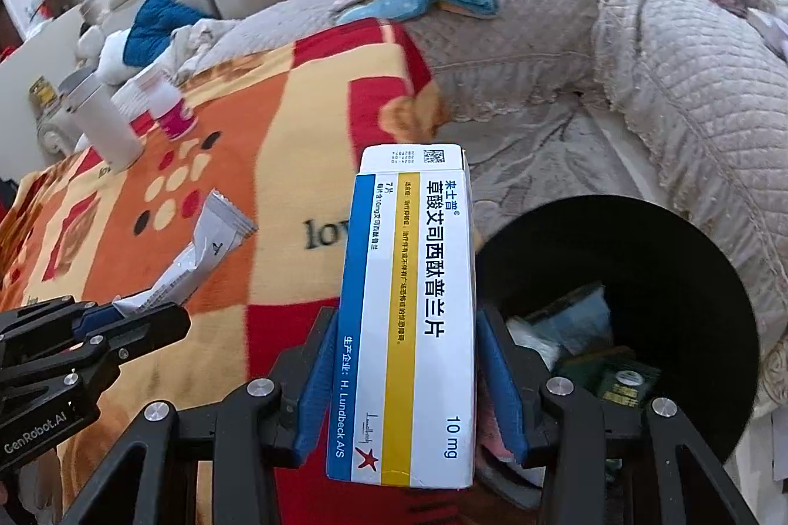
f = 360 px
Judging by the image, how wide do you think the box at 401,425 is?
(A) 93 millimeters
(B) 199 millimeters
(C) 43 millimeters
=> C
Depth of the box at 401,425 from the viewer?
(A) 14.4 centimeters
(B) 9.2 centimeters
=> B
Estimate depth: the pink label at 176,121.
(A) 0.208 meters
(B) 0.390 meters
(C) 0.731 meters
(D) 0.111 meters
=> B
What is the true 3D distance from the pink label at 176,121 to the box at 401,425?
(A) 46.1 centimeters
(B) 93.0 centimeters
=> A
